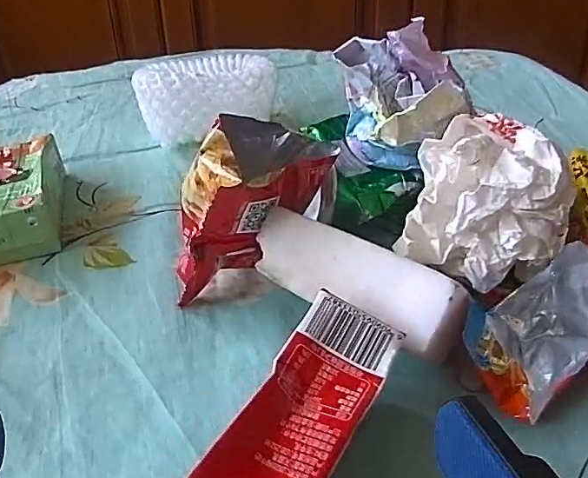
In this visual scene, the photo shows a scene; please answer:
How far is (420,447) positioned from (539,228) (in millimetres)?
91

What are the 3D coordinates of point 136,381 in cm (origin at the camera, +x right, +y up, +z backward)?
(-6.2, -5.7, -20.2)

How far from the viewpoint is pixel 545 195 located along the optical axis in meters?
0.179

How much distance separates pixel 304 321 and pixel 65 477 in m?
0.103

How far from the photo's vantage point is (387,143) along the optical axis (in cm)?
24.4

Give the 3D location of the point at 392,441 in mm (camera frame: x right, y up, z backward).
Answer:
(37, -73, -183)

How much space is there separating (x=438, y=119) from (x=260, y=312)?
0.118 m

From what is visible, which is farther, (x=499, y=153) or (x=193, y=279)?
(x=193, y=279)

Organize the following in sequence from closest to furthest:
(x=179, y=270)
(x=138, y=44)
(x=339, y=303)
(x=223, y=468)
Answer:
(x=223, y=468), (x=339, y=303), (x=179, y=270), (x=138, y=44)

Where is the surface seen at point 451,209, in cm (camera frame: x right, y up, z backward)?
(6.0, 1.1, -19.8)

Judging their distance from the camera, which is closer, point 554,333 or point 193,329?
point 554,333

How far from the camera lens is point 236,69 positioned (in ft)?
1.091

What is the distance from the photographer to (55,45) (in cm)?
94.1

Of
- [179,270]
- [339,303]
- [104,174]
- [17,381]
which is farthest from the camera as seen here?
[104,174]

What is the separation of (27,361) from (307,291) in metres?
0.124

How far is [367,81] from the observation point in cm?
23.8

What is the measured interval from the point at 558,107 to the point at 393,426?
333 millimetres

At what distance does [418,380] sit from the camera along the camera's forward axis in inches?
8.03

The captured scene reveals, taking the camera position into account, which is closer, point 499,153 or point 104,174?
point 499,153

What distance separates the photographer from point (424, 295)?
17.5cm

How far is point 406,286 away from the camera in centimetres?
17.8

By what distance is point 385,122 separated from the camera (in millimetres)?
237

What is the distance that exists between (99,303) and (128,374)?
45 millimetres
